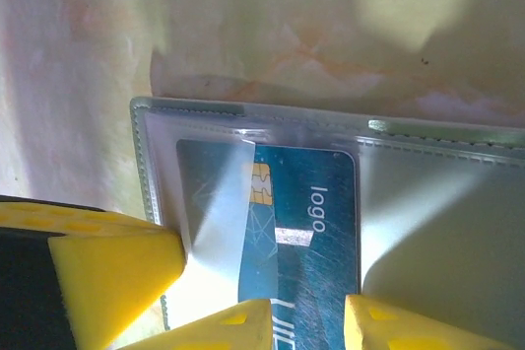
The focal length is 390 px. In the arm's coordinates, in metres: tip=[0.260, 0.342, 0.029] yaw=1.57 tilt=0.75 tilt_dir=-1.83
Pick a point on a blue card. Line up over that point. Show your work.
Blue card: pixel (308, 225)
Where the gripper would land: (337, 294)
Gap right in the image ≈ -0.009 m
Gap up in the image ≈ 0.018 m
Image right, in the arm's axes = (cos(yaw), sin(yaw)) = (cos(1.57), sin(1.57)) = (0.001, 1.000)
Image up, in the arm's axes = (-sin(yaw), cos(yaw)) = (-1.000, 0.001)
Move = gap right × image right + gap up × image up = -0.009 × (0.001, 1.000) + 0.018 × (-1.000, 0.001) = (-0.018, -0.009) m
New position = tip + move = (0.260, 0.342) + (-0.018, -0.009) = (0.242, 0.333) m
Length of the move = √((-0.018)² + (-0.009)²) = 0.02012 m
Already lined up (within 0.02 m)? 0.02012 ≥ 0.02, so no
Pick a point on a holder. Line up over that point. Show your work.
Holder: pixel (495, 244)
Where the gripper would land: (337, 294)
Gap right in the image ≈ 0.037 m
Gap up in the image ≈ 0.026 m
Image right, in the arm's axes = (cos(yaw), sin(yaw)) = (cos(1.57), sin(1.57)) = (0.001, 1.000)
Image up, in the arm's axes = (-sin(yaw), cos(yaw)) = (-1.000, 0.001)
Move = gap right × image right + gap up × image up = 0.037 × (0.001, 1.000) + 0.026 × (-1.000, 0.001) = (-0.026, 0.037) m
New position = tip + move = (0.260, 0.342) + (-0.026, 0.037) = (0.234, 0.379) m
Length of the move = √((-0.026)² + 0.037²) = 0.045 m
Already lined up (within 0.02 m)? 0.045 ≥ 0.02, so no
